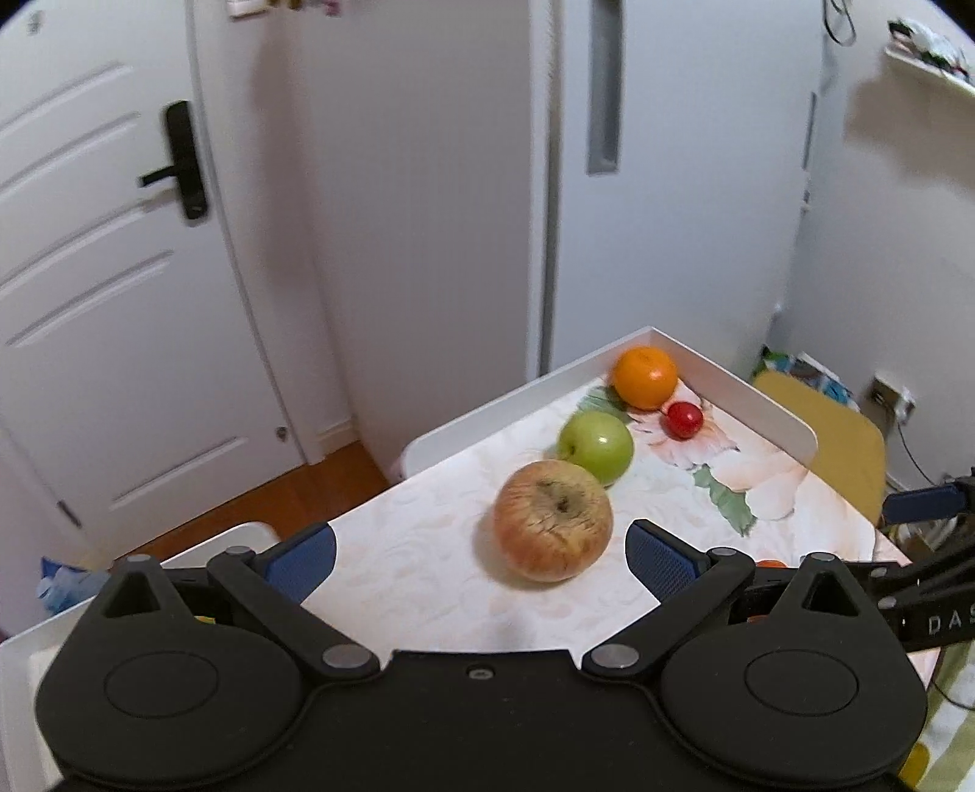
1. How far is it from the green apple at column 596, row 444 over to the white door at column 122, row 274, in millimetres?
1022 millimetres
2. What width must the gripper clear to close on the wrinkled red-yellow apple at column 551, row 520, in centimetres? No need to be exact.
7 centimetres
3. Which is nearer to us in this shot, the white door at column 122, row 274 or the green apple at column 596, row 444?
the green apple
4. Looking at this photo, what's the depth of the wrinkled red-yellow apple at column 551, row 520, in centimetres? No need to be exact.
23 centimetres
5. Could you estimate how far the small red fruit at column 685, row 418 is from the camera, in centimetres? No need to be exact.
34 centimetres
